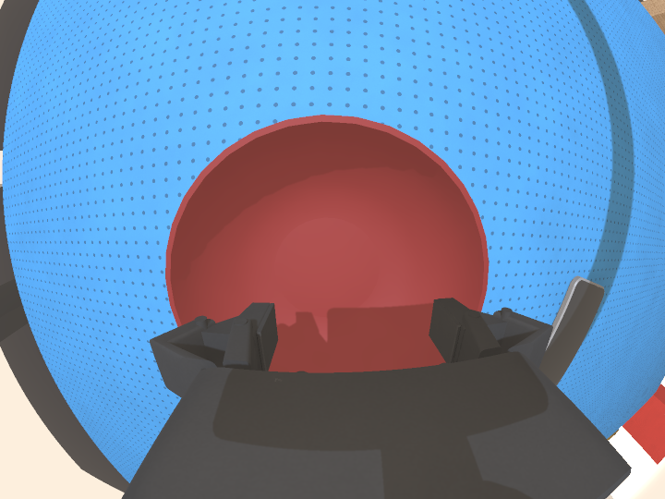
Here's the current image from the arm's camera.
sensor-to-phone @ 571,326 distance ... 181 mm
depth at pixel 342,272 ... 160 mm
pixel 623,206 observed depth ... 161 mm
the bowl @ 329,243 z-depth ... 155 mm
pixel 223,241 camera range ... 137 mm
pixel 380,218 camera range ... 150 mm
Euclidean distance the bowl @ 329,243 to pixel 342,272 ... 19 mm
pixel 467,257 camera depth ... 124 mm
